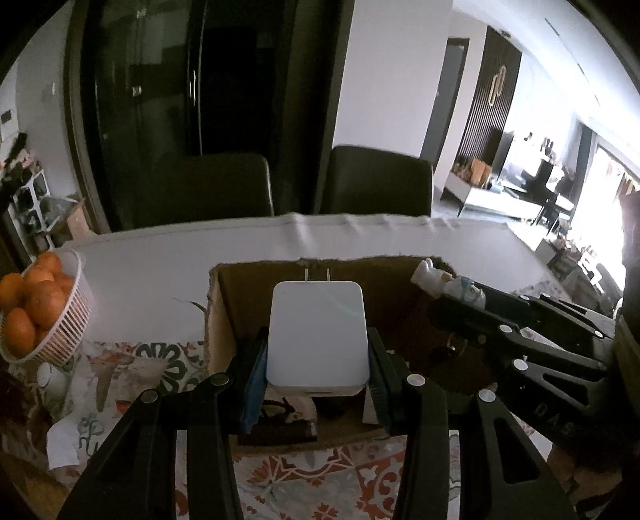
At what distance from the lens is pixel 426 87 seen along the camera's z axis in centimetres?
101.3

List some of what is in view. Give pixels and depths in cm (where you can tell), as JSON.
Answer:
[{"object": "white sheet", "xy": [160, 264], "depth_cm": 38.8}, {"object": "figurine", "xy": [448, 282], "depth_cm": 12.6}, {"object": "patterned cloth", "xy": [340, 480], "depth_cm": 19.6}, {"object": "white plug-in charger", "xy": [318, 340], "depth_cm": 10.0}, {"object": "open cardboard box", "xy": [224, 320]}]

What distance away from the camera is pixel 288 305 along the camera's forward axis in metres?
0.11

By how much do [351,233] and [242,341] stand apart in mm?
336

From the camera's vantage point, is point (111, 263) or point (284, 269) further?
point (111, 263)

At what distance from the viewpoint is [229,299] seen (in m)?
0.22

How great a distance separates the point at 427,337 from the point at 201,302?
319 mm

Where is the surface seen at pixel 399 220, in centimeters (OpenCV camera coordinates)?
(20.6, -13.0, 58.3)

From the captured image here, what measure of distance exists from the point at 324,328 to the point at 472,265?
53.7 cm

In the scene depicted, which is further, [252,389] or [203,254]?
[203,254]

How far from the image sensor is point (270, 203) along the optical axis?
1.832 feet

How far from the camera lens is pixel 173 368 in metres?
0.26

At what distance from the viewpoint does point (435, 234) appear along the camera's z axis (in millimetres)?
566

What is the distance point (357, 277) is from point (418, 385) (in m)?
0.17

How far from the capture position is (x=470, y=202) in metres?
2.17

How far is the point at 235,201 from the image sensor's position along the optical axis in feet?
1.74

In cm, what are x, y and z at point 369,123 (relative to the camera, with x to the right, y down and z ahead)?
(28.9, -81.7, 115.3)

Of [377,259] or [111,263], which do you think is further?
[111,263]
